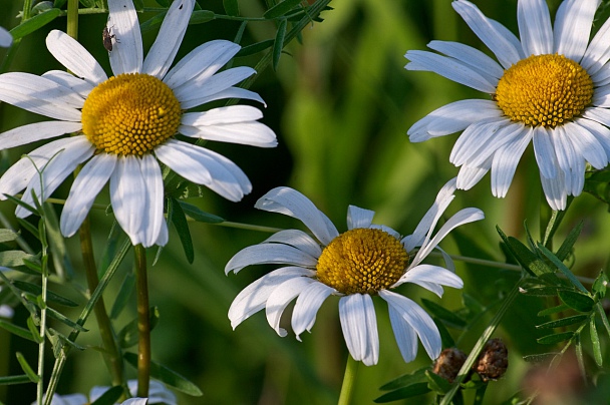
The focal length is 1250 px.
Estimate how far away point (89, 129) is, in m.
0.208
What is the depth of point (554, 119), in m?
0.222
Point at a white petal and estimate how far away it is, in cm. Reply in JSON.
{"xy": [452, 118], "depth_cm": 21.9}
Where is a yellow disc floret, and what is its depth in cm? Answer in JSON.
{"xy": [544, 90], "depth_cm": 22.1}
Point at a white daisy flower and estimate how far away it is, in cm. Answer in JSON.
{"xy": [349, 273], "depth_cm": 20.9}
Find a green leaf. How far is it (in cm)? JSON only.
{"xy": [167, 376], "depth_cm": 22.8}
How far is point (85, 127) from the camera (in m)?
0.208
